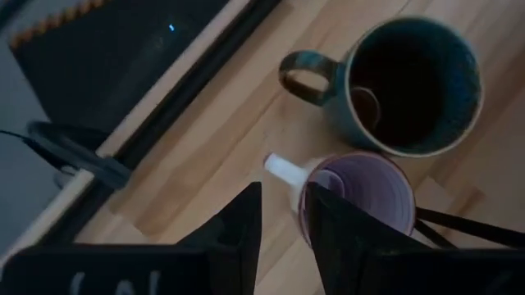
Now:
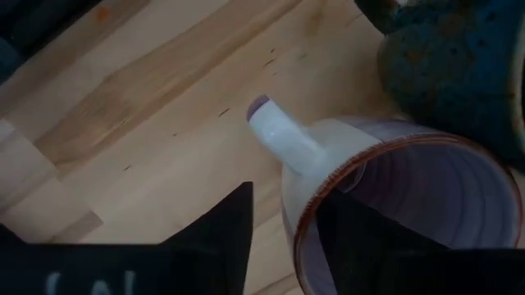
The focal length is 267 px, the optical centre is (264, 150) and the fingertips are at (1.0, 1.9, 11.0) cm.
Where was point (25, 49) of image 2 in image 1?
[132, 167]
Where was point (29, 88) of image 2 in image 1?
[131, 191]
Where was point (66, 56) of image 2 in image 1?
[151, 165]
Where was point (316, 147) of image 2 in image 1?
[298, 168]
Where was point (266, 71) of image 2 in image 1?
[264, 143]
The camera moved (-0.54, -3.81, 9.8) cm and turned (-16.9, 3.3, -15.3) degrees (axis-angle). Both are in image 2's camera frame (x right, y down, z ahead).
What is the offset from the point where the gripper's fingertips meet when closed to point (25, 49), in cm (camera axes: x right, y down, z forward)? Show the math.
Same point in image 1: (132, 167)
Lens distortion: small
With the camera's turn undone = (132, 167) rotated by (16.9, -3.3, 15.3) degrees = (117, 46)
Shift in x = 117 - 25 = 92 px
Pixels from centre = 117 - 264 = -147 px
Depth = (focal length * move right - pixels from centre * move ahead) / shift = (267 * (-0.54) - (-147) * 9.8) / 92 = (-144.18 - (-1440.6)) / 92 = 1296.42 / 92 = 14.1 cm
Right of the camera ~ -12.8 cm
Down from the camera ~ -5.4 cm
From the fingertips = (right, down, depth) - fingertips = (-12.8, -5.4, 14.1) - (1.0, 1.9, 11.0) = (-13.8, -7.3, 3.1) cm
Between the fingers? no
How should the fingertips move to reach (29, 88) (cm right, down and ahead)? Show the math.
Same point in image 1: (131, 191)
Lens distortion: small
With the camera's turn undone = (131, 191) rotated by (16.9, -3.3, 15.3) degrees = (113, 72)
Shift in x = 113 - 29 = 84 px
Pixels from centre = 113 - 264 = -151 px
Depth = (focal length * move right - pixels from centre * move ahead) / shift = (267 * (-0.54) - (-151) * 9.8) / 84 = (-144.18 - (-1479.8)) / 84 = 1335.62 / 84 = 15.9 cm
Right of the camera ~ -14.2 cm
Down from the camera ~ -3.7 cm
From the fingertips = (right, down, depth) - fingertips = (-14.2, -3.7, 15.9) - (1.0, 1.9, 11.0) = (-15.2, -5.6, 4.9) cm
Between the fingers? no
